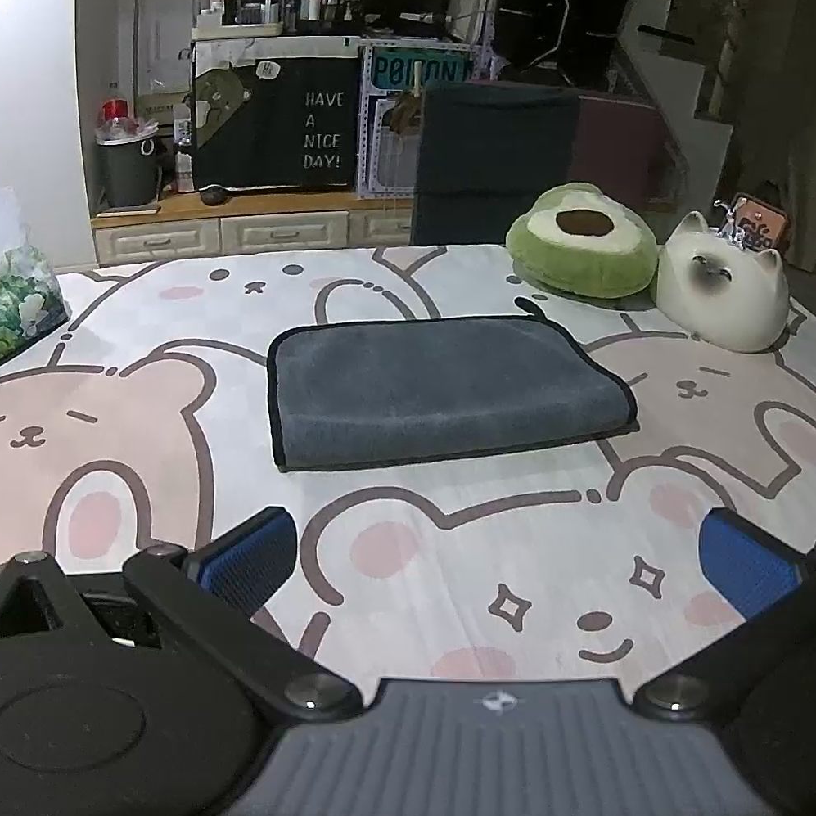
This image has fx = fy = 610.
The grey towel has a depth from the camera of 0.514 m.
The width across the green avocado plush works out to 0.171 m.
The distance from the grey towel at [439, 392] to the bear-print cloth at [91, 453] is 0.298 m.
